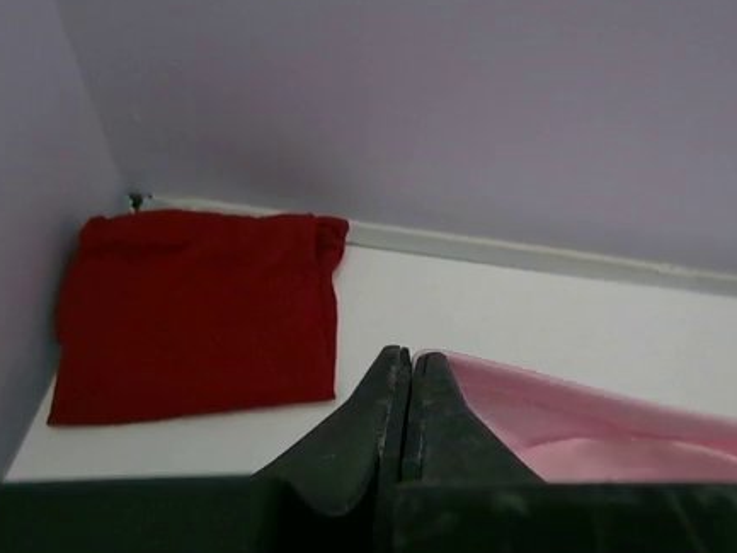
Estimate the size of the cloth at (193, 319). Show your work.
Actual span ~ 25.0 cm
Edge pixels: (56, 316), (335, 324)
Apparent span = sqrt((335 - 56)**2 + (324 - 316)**2) = 279 px
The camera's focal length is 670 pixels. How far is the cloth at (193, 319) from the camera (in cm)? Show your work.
Depth = focal length * actual span / apparent span = 670 * 25.0 / 279 = 60.0 cm
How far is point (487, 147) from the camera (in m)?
0.654
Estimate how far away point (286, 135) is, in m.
0.665
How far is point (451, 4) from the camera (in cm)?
54.0
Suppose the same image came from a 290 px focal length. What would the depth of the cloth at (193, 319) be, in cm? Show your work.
Depth = focal length * actual span / apparent span = 290 * 25.0 / 279 = 26.0 cm
